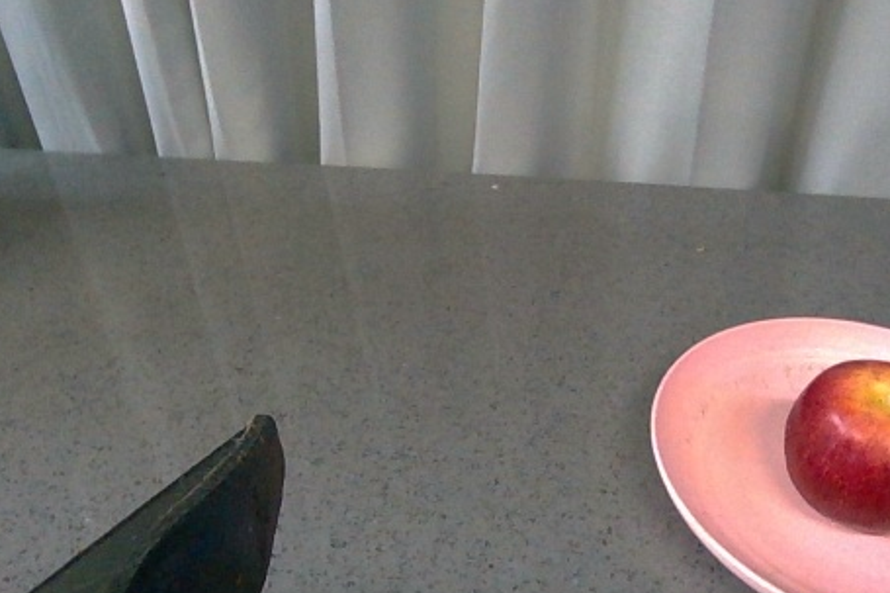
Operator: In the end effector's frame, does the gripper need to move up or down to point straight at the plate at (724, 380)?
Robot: It's down.
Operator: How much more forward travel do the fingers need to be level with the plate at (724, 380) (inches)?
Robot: About 11.9in.
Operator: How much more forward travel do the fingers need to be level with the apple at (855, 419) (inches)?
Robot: About 7.9in.
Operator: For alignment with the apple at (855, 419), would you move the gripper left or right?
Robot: Right, as far as I can tell.
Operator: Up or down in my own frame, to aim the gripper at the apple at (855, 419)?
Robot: Go down.
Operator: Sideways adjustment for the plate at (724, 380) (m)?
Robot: Best guess: 0.117m right.
